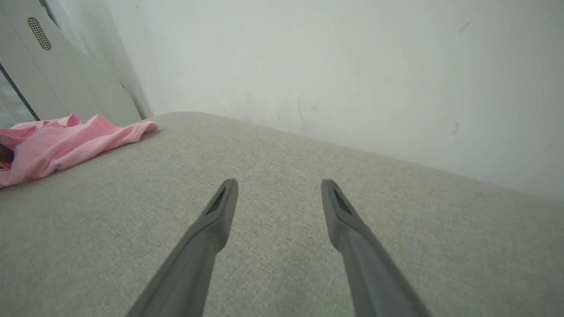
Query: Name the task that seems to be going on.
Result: Possibly handling or folding cloth.
Query: Which is farther from the spot the photo was taken from, the garment @ x=66, y=140 or the pale appliance panel @ x=57, y=66?
Result: The pale appliance panel, by depth.
Query: Need the closer of pixel x=198, y=254 and pixel x=292, y=43 to the camera.
Result: Pixel x=198, y=254 is closer.
Query: What is the distance between the camera and pixel x=325, y=72? Use centimetres.
Result: Maybe 37.9 centimeters.
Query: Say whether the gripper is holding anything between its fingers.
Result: No, nothing.
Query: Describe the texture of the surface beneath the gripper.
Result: It is grey with a fine, speckled texture.
Query: Camera-to-white wall @ x=353, y=66 range? Use centimetres.
Result: It's roughly 34.4 centimeters from the lens.
